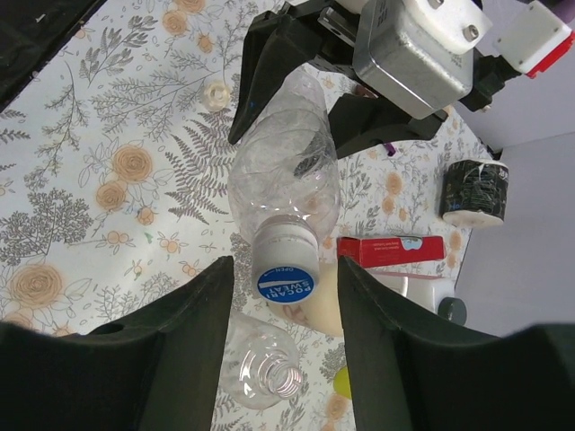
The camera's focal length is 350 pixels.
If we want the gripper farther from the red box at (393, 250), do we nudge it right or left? Left
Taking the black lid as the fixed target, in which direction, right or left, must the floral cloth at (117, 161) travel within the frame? Right
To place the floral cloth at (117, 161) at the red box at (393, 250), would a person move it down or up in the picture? Down
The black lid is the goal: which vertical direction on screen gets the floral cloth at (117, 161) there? Down
